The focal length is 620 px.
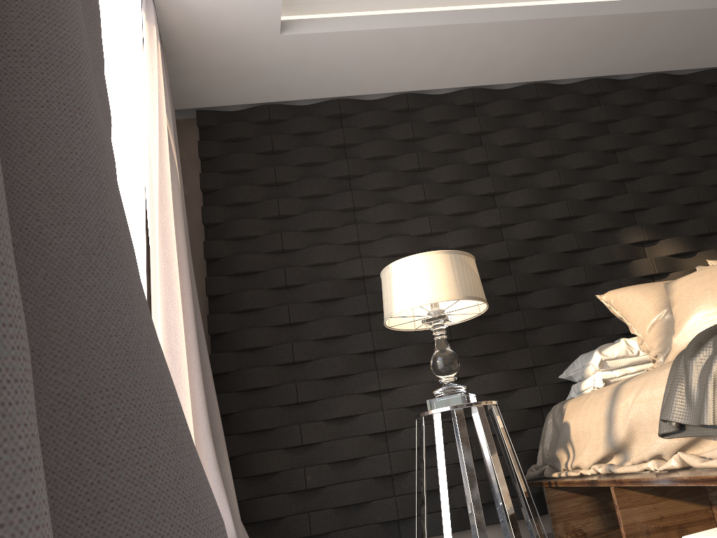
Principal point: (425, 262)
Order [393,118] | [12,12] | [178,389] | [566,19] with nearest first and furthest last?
1. [12,12]
2. [178,389]
3. [566,19]
4. [393,118]

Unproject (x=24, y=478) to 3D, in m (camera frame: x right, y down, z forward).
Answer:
(-0.14, 0.07, 0.21)

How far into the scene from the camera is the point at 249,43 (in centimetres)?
304

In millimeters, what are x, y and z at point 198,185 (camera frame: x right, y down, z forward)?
(-1254, -423, 3392)

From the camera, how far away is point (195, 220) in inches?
131

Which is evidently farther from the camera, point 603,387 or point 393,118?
point 393,118

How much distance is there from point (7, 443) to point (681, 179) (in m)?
3.88

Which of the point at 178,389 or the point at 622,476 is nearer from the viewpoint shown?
the point at 622,476

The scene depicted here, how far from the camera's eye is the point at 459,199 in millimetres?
3428

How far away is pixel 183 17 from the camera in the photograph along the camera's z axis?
111 inches

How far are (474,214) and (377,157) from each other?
0.63m

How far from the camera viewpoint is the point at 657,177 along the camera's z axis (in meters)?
3.62

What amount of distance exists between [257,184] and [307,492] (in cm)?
161

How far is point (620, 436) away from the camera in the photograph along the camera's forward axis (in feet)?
6.94

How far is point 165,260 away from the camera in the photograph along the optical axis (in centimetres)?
234

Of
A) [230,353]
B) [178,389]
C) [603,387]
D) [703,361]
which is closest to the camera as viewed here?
[703,361]

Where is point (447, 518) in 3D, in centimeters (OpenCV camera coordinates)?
(7, 93, 225)

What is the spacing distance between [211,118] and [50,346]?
3.37 m

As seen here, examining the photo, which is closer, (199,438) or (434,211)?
(199,438)

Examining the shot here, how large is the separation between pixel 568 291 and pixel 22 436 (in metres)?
3.24

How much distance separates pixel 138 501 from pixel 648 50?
388 cm

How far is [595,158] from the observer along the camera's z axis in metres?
3.62

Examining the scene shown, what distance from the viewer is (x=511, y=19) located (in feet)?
10.5
